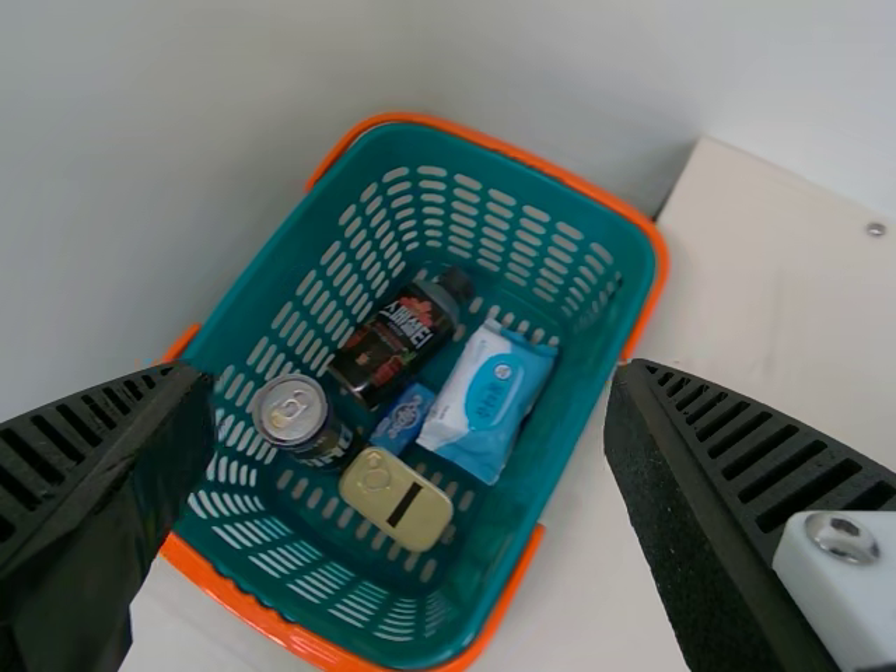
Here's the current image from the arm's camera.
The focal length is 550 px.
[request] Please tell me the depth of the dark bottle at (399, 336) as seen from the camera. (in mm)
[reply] Roughly 513 millimetres.
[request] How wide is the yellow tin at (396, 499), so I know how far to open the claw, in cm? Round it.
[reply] About 6 centimetres.
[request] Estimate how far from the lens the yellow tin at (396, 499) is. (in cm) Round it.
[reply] About 48 centimetres from the camera.
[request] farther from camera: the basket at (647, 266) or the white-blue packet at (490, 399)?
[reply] I'd go with the white-blue packet.
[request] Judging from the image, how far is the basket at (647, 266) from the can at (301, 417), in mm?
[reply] ~276 millimetres
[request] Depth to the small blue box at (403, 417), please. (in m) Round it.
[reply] Close to 0.53 metres.
